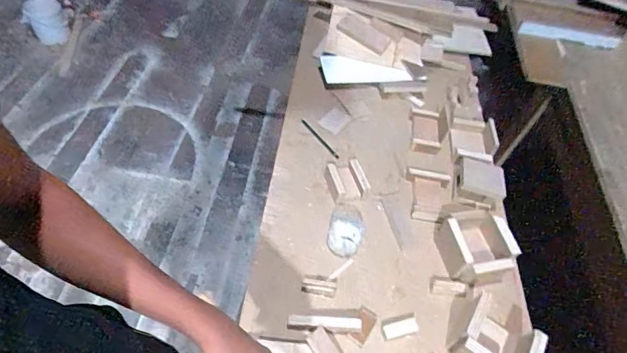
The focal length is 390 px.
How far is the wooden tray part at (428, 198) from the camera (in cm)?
84.6
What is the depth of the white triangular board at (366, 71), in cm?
106.6
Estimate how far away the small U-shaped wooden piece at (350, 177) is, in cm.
84.6
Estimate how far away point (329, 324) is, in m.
0.658
